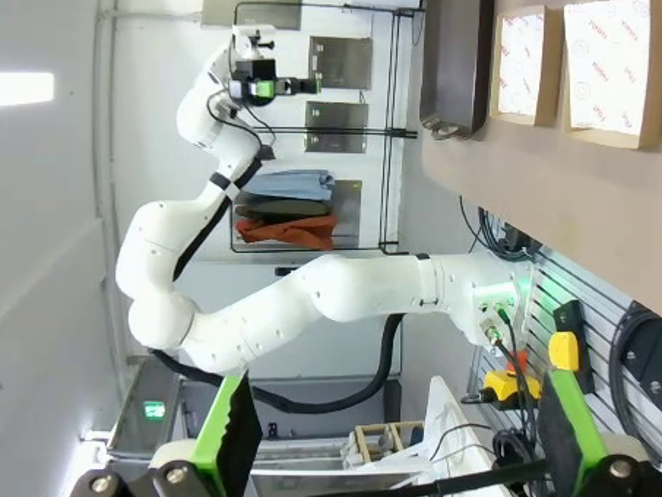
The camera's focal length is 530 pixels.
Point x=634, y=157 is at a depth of 42.7 cm.
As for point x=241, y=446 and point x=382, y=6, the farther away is point x=382, y=6.
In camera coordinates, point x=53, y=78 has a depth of 290.6 cm.
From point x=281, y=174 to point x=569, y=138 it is 385.5 cm.
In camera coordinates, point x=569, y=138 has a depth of 54.1 cm.
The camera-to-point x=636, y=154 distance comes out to 42.4 cm.
